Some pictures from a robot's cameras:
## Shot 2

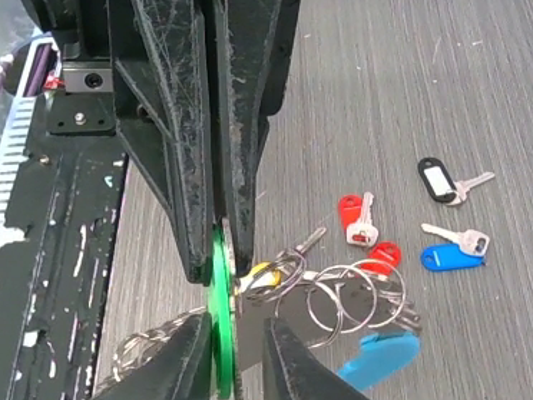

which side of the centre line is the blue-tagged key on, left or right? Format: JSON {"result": "right"}
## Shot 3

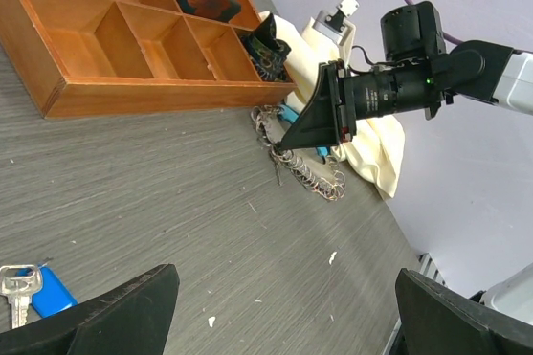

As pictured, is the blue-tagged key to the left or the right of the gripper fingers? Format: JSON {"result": "left"}
